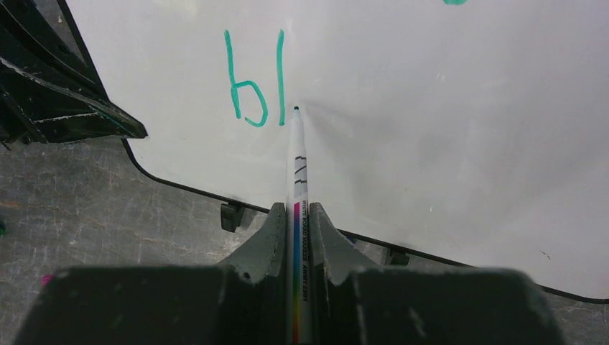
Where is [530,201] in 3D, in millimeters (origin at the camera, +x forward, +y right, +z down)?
(193, 142, 17)

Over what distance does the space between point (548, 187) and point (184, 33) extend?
23.5cm

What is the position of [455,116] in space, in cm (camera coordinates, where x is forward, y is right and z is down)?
(17.0, 8.4, -3.2)

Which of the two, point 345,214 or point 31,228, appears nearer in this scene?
point 345,214

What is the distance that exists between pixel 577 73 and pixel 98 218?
1.320 feet

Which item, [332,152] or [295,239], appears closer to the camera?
[295,239]

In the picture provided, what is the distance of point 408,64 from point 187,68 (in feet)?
0.447

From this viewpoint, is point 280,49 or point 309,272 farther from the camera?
point 280,49

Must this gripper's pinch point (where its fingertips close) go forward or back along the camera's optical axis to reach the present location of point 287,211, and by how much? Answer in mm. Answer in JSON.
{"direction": "back", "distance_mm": 19}

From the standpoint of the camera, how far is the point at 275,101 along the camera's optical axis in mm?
199

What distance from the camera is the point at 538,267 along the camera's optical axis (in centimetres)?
22.9

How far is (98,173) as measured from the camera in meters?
0.334

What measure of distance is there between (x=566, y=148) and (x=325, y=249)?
15.7 centimetres

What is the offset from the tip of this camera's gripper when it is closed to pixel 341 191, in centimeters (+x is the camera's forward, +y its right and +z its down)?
(8.8, 3.0, -0.4)

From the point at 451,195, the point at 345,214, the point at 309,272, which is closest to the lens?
the point at 309,272

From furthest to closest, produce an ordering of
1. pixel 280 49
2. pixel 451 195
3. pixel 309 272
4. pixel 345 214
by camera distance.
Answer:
pixel 345 214 > pixel 451 195 > pixel 280 49 > pixel 309 272

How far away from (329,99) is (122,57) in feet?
0.477

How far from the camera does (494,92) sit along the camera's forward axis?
155 millimetres

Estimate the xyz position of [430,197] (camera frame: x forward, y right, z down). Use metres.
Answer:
(0.215, 0.088, 0.016)

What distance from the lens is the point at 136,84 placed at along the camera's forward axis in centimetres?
22.3

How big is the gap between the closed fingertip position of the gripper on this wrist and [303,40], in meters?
0.090

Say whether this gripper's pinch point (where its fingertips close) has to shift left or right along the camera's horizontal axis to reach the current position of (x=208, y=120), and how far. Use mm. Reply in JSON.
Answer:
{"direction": "left", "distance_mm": 68}

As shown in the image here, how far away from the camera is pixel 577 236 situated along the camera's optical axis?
200mm

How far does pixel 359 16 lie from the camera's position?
0.493 ft

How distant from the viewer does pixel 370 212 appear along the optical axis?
244mm

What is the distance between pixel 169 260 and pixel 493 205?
11.43 inches

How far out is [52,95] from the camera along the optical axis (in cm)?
23.4
